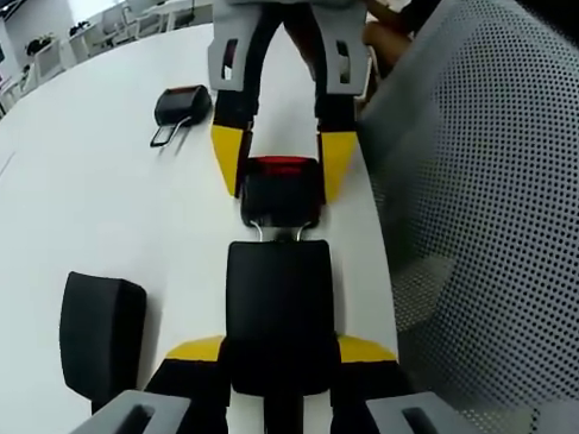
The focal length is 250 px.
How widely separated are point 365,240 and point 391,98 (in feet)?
0.448

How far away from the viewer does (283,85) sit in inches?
10.28

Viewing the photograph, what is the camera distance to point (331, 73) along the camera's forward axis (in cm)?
13.4

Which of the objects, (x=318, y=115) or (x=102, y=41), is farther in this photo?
(x=102, y=41)

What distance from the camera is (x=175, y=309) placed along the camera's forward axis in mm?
131

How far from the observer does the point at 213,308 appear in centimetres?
13.3

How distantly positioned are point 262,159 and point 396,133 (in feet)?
0.407

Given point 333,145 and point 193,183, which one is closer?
point 333,145

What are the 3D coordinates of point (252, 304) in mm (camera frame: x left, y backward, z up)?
(15, -102, -38)

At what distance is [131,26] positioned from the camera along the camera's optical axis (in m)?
2.137

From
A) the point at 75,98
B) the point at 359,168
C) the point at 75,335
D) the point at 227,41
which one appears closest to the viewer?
the point at 75,335

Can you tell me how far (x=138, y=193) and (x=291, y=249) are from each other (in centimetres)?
13.6

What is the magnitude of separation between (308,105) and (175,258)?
191mm

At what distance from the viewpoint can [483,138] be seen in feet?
0.397

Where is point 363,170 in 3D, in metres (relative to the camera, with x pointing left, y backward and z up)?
(-0.059, -0.192, 0.036)

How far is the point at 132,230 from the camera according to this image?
6.19 inches

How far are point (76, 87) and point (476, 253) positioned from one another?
2.087 feet

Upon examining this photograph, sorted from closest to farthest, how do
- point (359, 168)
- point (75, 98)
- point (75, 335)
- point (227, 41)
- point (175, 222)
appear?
point (75, 335) → point (227, 41) → point (175, 222) → point (359, 168) → point (75, 98)

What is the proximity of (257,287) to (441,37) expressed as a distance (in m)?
0.227

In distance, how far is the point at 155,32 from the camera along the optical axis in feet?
5.309

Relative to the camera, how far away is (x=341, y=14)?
0.369ft

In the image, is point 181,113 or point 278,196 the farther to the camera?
point 181,113

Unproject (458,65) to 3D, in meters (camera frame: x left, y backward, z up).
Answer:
(-0.127, -0.132, 0.111)
